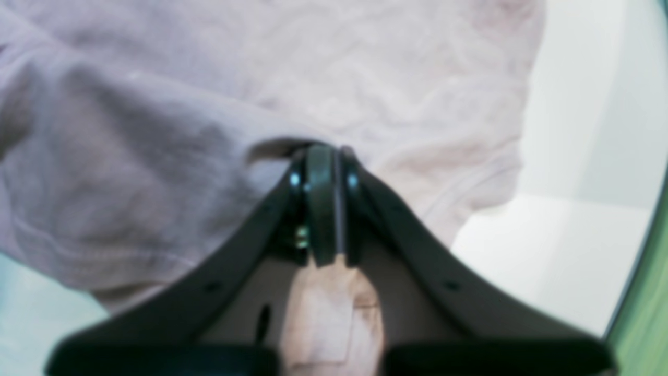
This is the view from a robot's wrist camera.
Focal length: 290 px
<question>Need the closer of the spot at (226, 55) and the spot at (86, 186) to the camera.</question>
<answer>spot at (86, 186)</answer>
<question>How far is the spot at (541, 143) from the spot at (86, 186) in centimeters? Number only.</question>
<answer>28</answer>
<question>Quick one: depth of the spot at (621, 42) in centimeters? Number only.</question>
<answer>24</answer>
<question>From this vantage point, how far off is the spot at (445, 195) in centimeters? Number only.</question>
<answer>19</answer>
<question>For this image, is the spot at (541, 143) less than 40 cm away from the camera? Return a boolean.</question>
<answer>True</answer>
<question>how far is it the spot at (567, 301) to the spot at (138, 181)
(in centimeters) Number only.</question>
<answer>30</answer>
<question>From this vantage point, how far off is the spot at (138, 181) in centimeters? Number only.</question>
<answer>13</answer>
